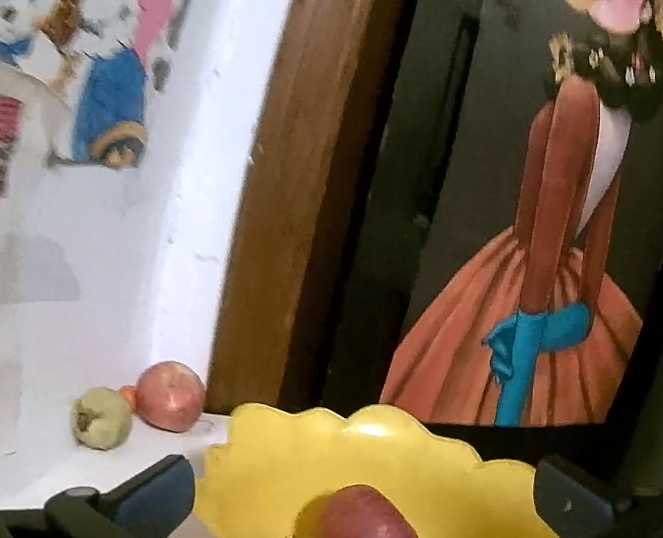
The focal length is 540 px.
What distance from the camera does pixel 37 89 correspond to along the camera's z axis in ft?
0.90

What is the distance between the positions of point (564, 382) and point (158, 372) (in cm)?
78.1

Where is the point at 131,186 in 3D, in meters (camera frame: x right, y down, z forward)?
(-0.171, -0.073, 0.431)

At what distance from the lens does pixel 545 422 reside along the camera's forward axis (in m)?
0.95

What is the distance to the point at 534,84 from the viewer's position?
77.1 cm

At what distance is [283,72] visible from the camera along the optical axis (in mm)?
492

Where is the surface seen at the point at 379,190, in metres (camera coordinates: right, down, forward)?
(0.064, -0.108, 0.723)

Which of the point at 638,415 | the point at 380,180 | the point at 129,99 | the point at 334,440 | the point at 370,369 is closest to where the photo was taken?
the point at 334,440

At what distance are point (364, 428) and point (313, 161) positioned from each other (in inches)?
10.17

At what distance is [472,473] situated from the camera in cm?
33.9

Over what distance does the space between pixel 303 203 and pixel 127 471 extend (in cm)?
28.9

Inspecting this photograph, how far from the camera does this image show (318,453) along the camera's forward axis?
1.139ft

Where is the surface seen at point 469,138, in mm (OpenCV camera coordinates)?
(200, -196, 752)

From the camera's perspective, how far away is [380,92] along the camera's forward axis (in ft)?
2.27

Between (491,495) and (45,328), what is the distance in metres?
0.34

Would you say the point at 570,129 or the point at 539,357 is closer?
the point at 570,129

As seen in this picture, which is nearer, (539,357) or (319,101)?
(319,101)

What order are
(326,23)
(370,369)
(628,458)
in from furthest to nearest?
(628,458), (370,369), (326,23)

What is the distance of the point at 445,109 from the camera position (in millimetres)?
728

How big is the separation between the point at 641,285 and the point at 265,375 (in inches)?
32.88

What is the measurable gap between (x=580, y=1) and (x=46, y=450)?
3.222 feet

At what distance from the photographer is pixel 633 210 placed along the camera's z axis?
910mm

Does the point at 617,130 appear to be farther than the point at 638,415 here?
No
